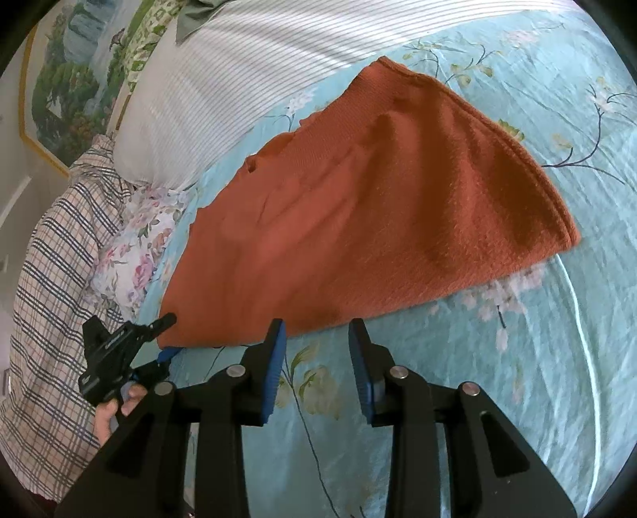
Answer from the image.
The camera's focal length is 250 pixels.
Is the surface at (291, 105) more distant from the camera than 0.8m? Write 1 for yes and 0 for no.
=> 0
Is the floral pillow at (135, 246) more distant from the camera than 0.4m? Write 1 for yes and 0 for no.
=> 1
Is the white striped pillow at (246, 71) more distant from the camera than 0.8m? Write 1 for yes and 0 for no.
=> 0
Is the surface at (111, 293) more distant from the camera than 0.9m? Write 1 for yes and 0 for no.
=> 0
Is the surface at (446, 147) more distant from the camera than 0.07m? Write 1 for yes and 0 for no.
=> 1
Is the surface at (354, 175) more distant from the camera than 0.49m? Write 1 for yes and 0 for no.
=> 0
